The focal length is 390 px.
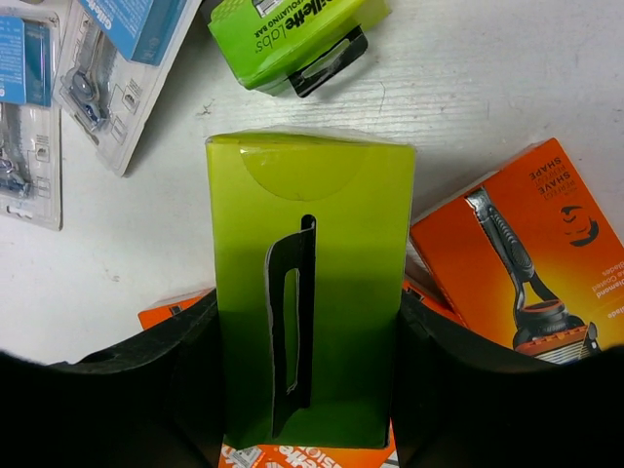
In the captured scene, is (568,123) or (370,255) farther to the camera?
(568,123)

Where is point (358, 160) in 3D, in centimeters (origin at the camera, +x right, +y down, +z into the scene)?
(1.2, -1.8, 9.4)

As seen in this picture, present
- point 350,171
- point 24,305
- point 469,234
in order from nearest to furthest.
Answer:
1. point 350,171
2. point 469,234
3. point 24,305

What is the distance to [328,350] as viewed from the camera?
0.355 ft

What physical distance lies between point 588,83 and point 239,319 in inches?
9.74

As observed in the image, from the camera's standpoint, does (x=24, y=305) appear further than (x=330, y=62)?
Yes

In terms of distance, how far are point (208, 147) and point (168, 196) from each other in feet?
0.841

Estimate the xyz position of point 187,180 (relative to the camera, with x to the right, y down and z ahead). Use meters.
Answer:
(-0.103, -0.044, 0.323)

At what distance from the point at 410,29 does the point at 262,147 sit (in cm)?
20.5

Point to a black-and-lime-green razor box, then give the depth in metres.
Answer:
(307, 292), 0.104 metres

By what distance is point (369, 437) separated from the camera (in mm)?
115

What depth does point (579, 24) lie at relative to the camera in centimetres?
22.1

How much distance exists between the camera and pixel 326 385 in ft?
0.364

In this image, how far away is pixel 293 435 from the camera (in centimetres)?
11.6

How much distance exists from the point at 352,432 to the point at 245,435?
1.28 inches

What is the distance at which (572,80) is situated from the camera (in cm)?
22.8

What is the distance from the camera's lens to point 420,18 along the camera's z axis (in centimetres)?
24.5

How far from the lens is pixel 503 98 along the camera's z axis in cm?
24.1
